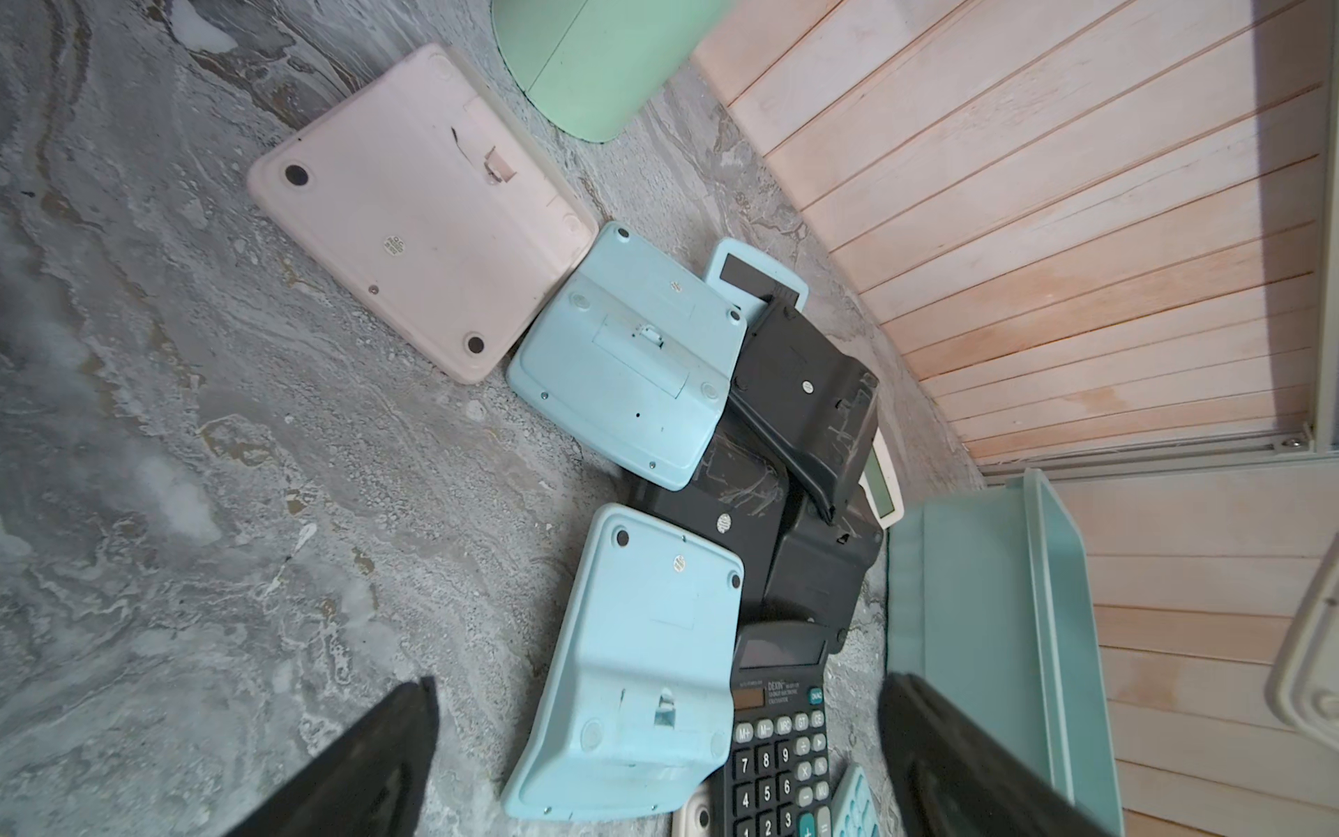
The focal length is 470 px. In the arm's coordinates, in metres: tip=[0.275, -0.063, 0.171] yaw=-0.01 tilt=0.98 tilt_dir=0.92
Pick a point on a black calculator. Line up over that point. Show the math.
Black calculator: pixel (774, 782)
Going straight down, the gripper lands at: (422, 624)
Offset right in the image ≈ 0.212 m
Offset up in the image ≈ -0.102 m
Image right, in the arm's axes = (cos(yaw), sin(yaw)) = (cos(-0.01), sin(-0.01)) = (1.000, -0.010)
Image up, in the arm's axes = (-sin(yaw), cos(yaw)) = (0.010, 1.000)
Move = offset right × image right + offset up × image up = 0.212 × (1.000, -0.010) + (-0.102) × (0.010, 1.000) = (0.211, -0.104) m
Goal = tip + move = (0.275, -0.063) + (0.211, -0.104) = (0.486, -0.167) m
Distance to move = √(0.211² + (-0.104)²) = 0.235 m
Already lined up (within 0.02 m)? 0.235 ≥ 0.02, so no
